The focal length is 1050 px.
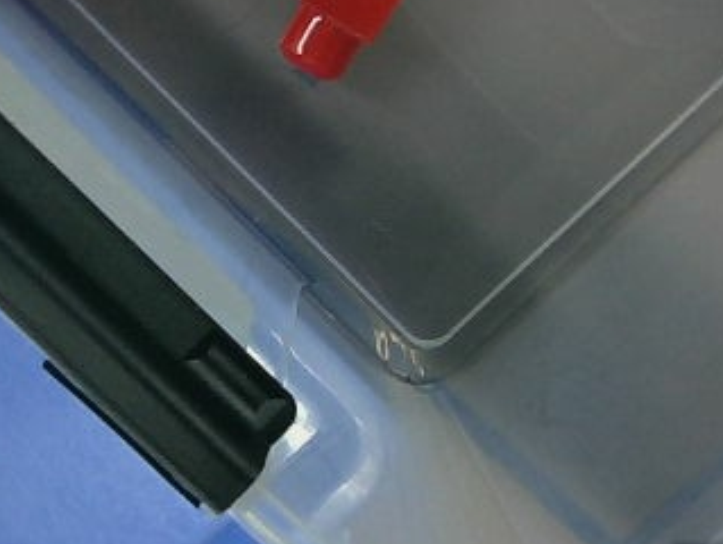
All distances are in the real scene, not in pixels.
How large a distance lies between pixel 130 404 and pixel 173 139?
17.5cm

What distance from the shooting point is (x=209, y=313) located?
283 mm

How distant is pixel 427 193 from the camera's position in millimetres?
417

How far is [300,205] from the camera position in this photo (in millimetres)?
413

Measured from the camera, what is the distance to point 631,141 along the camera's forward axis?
42.0 centimetres

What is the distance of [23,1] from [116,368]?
0.653 ft

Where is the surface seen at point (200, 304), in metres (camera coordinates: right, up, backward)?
(-0.040, -0.008, -0.257)

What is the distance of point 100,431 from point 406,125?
176mm

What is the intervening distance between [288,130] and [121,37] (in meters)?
0.07

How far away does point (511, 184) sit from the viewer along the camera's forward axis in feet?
1.38

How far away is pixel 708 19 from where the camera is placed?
41.0 centimetres

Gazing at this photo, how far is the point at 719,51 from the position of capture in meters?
0.41

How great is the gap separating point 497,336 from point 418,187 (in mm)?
70

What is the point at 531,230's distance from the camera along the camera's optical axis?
42.5cm

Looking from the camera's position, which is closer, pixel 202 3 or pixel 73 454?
pixel 202 3

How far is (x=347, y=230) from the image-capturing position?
0.42 m

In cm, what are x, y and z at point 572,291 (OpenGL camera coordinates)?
(8.4, -0.7, -43.2)

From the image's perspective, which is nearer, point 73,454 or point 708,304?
point 708,304

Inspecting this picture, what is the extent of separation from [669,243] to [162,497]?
0.23 m

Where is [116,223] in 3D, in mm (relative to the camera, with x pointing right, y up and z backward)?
(-59, 12, -250)

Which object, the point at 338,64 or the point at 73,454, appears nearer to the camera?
the point at 338,64
